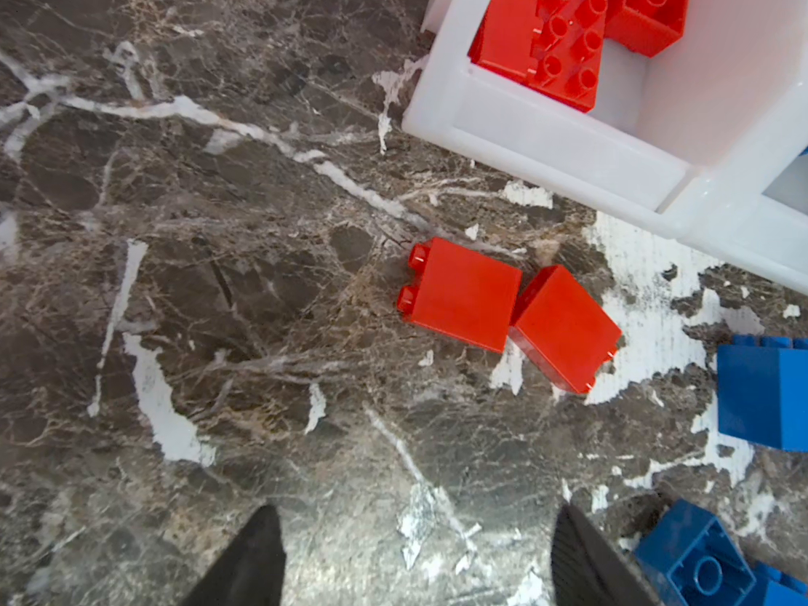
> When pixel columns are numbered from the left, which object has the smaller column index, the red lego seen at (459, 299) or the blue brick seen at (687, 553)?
the red lego
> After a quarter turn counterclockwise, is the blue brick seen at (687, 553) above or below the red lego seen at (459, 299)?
above
